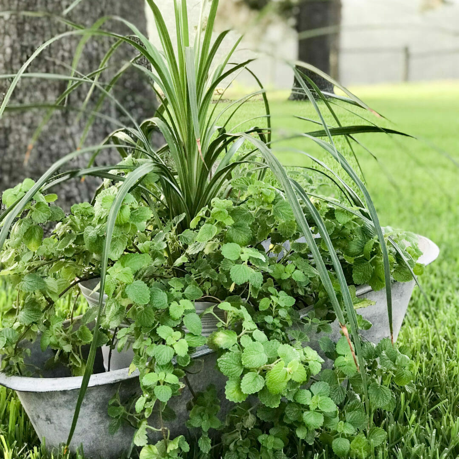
longest side of the green plant leaf seen at column 277, row 378 ... 5cm
distance the arching strap-shaped leaf seen at column 372, row 216 to the green plant leaf seen at column 277, row 378 ... 31cm
